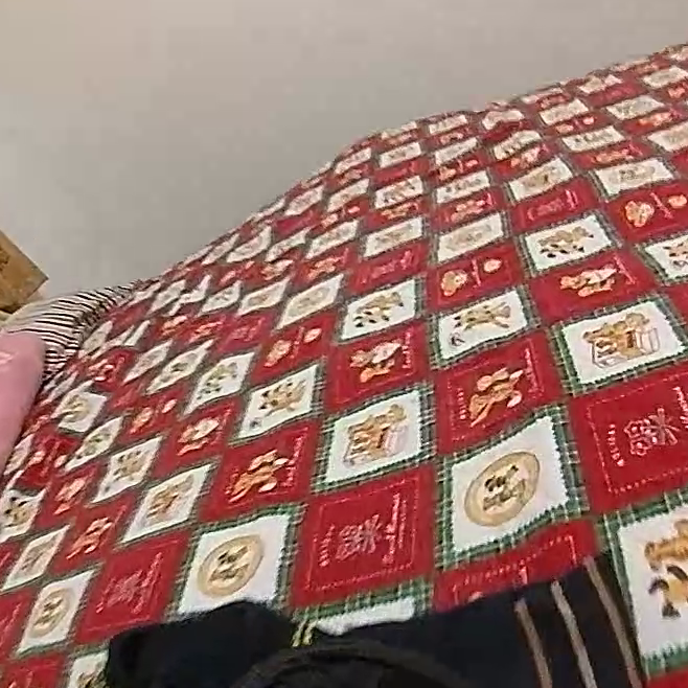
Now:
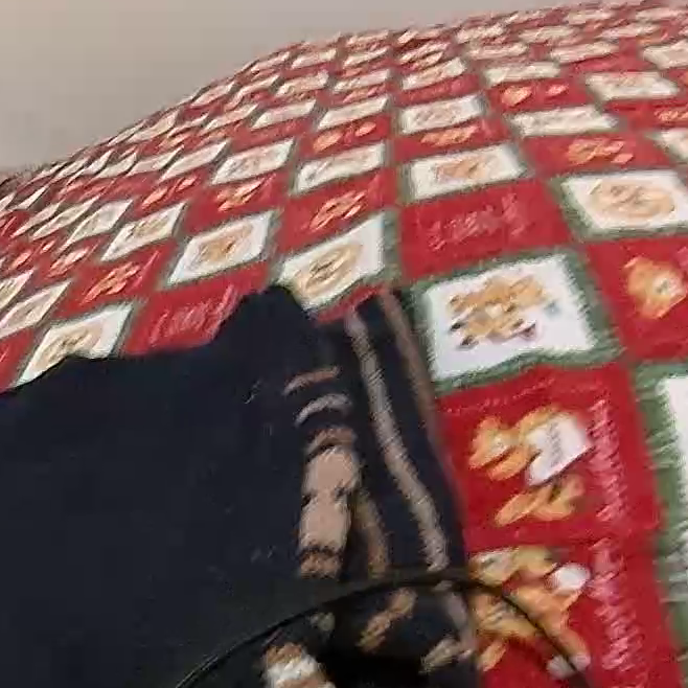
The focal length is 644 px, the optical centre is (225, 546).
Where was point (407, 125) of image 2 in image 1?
[536, 262]
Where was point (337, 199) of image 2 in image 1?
[490, 377]
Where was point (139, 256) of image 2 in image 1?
[283, 440]
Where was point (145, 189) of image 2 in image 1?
[266, 338]
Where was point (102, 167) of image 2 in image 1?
[206, 297]
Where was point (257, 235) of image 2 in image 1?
[411, 424]
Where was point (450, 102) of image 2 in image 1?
[572, 225]
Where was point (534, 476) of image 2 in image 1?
out of view
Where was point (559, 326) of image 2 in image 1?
out of view
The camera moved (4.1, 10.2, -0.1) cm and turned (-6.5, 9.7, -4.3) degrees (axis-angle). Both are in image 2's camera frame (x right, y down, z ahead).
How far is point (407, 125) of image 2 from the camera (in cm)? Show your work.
Match in image 1: (536, 262)
Lens distortion: too large to triangulate
Depth by eye ~ 47.1 cm
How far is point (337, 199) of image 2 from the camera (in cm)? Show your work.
Match in image 1: (490, 377)
Lens distortion: too large to triangulate
Depth by eye ~ 41.9 cm
